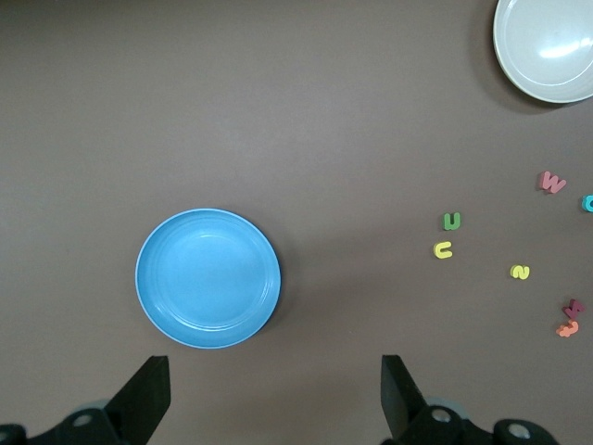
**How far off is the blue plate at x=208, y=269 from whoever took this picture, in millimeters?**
~508mm

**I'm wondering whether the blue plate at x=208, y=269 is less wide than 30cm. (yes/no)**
Yes

